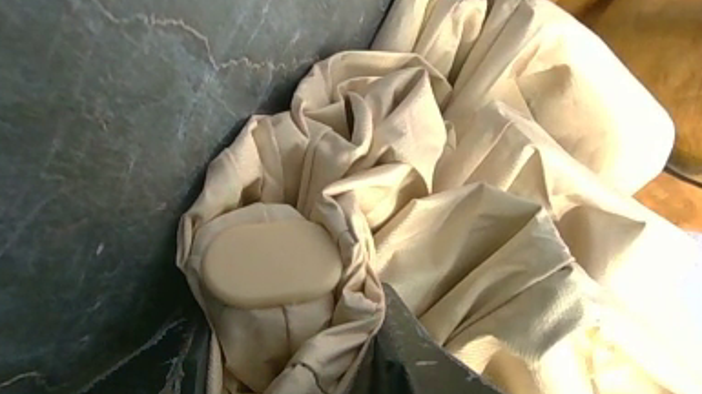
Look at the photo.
quick check: the fabric at 469,155 or the pale round knob closer to cam? Tell me briefly.
Closer: the pale round knob

The length of the pale round knob is what (mm)? Tell me briefly.
I'd guess 22 mm.

